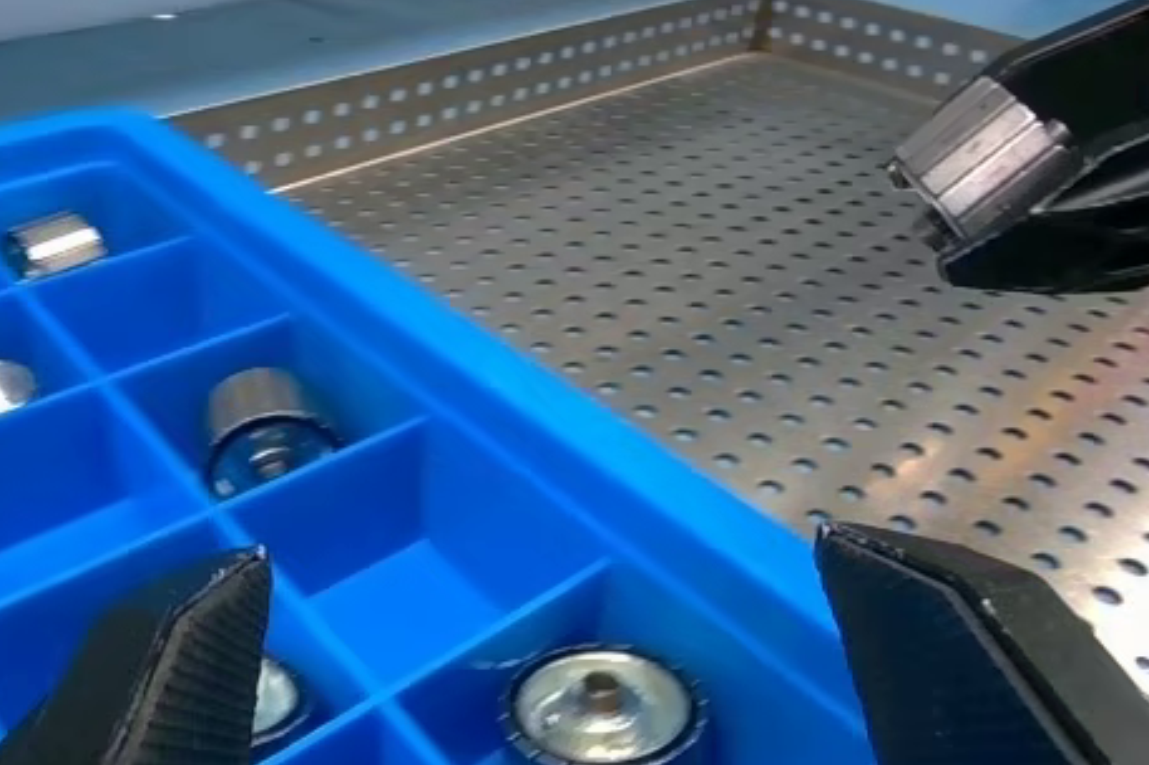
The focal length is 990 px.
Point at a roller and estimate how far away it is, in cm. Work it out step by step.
Position in the image: (599, 715)
Edge pixels: (506, 757), (702, 757)
Size in the image = 702 − 506 = 196 px
Actual size ≈ 3.1 cm
Depth = focal length × actual size ÷ size in the image = 990 × 3.1 ÷ 196 = 15.7 cm
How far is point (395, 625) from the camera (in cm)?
21.5
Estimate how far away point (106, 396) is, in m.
0.222
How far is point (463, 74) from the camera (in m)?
0.448
